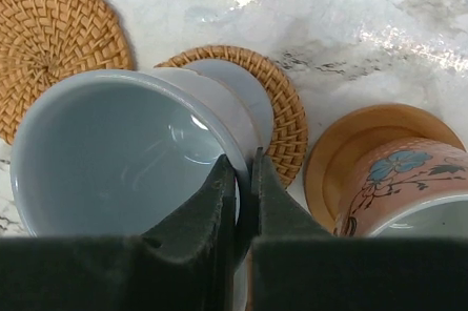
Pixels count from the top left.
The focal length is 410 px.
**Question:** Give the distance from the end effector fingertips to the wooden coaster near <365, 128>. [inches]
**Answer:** 3.7 in

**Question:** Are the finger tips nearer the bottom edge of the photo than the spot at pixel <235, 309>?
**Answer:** no

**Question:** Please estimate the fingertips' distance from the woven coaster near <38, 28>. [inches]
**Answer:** 6.3 in

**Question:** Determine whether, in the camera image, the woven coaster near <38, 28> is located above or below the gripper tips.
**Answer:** above

